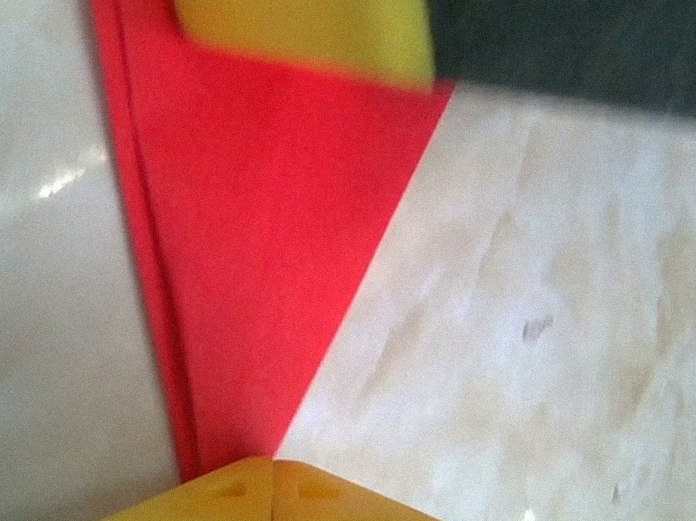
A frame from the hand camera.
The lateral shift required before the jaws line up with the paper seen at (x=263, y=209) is 2 mm left.
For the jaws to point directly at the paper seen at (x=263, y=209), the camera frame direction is up.
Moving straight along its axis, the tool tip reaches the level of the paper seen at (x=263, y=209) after 18 mm.
